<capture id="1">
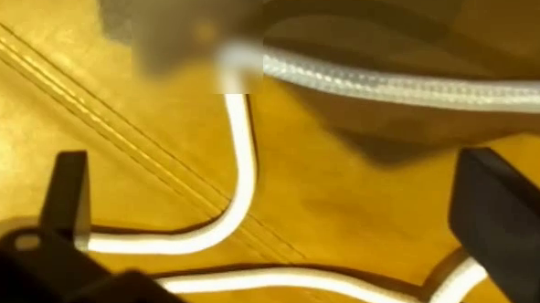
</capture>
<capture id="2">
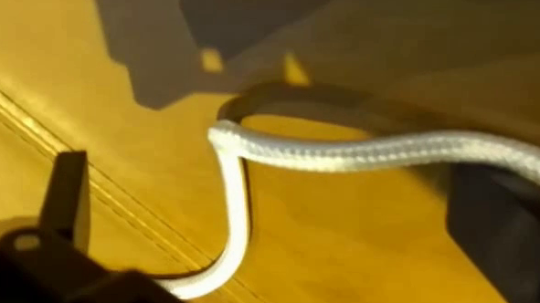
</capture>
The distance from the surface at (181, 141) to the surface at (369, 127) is 5.4 centimeters.
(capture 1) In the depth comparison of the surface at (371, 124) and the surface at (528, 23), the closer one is the surface at (528, 23).
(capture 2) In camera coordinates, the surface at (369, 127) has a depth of 17.2 centimeters.
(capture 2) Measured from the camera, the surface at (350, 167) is 17.0 centimeters away.
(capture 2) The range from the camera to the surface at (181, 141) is 19.4 centimeters.
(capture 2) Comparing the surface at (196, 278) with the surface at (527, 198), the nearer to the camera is the surface at (527, 198).
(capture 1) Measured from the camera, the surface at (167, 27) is 18.8 centimeters away.
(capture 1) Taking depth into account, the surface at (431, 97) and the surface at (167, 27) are 7.4 centimeters apart.
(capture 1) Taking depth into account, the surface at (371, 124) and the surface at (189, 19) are 6.0 centimeters apart.
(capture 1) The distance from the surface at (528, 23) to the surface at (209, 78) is 8.3 centimeters.
